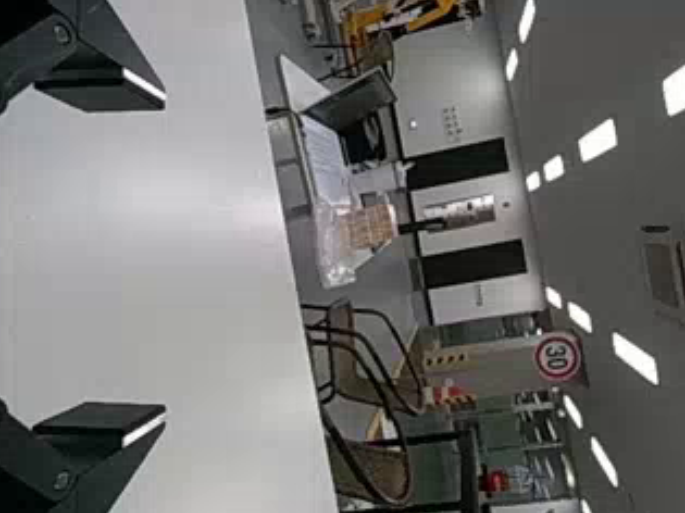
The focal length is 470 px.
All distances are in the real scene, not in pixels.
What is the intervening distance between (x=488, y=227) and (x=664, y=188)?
5.050 m

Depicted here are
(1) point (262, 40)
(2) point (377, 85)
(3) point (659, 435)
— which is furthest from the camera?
(3) point (659, 435)

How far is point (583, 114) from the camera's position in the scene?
497.6cm

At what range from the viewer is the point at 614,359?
536.2cm

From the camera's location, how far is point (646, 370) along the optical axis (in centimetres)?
443.5

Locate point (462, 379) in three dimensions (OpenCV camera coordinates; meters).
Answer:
(1.998, 2.051, 7.743)

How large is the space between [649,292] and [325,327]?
3608 millimetres

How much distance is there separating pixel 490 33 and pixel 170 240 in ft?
27.809

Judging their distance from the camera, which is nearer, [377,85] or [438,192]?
[377,85]

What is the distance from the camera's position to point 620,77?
3960 mm

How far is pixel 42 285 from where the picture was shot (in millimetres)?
281

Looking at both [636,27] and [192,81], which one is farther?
[636,27]

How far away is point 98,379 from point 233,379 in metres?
0.173

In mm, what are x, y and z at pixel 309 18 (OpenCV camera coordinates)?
(-293, -2183, 4334)

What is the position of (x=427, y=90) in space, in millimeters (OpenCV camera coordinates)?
(1466, -2870, 8020)

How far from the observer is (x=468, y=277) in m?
8.885

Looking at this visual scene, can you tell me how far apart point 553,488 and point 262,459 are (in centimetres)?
947.5

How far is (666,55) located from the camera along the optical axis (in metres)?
3.167

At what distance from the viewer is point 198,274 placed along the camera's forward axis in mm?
443

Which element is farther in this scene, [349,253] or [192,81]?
[349,253]

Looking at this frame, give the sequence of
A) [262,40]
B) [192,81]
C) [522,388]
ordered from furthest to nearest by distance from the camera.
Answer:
[522,388] → [262,40] → [192,81]

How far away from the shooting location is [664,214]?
361.7 cm

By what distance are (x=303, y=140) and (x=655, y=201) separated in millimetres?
3711
